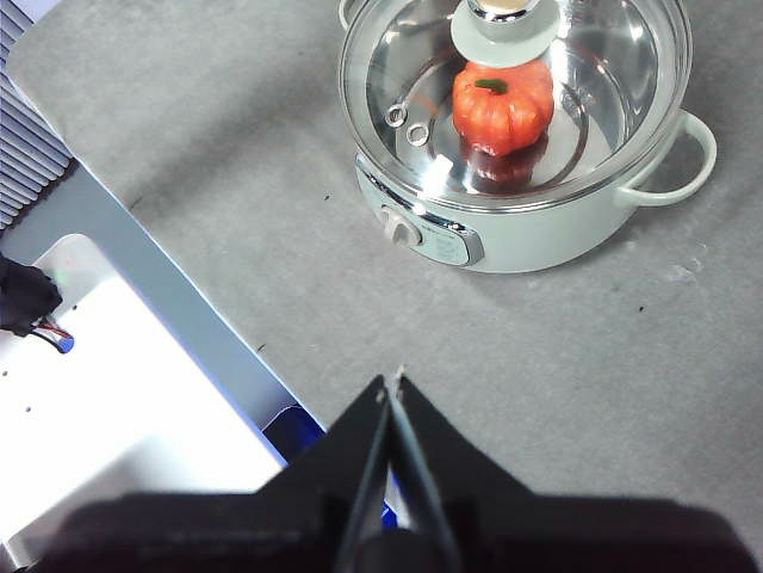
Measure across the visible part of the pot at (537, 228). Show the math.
Real size ≈ 23.9 cm
Edge pixels: (353, 137), (713, 137)
Size in the image = 713 - 353 = 360 px
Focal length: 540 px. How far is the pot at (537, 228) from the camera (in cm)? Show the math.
Distance = focal length × real size / size in the image = 540 × 23.9 / 360 = 35.9 cm
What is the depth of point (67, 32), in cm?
67.3
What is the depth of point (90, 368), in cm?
51.8
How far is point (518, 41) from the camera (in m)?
0.339
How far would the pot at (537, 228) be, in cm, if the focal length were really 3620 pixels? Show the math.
Distance = focal length × real size / size in the image = 3620 × 23.9 / 360 = 240.3 cm
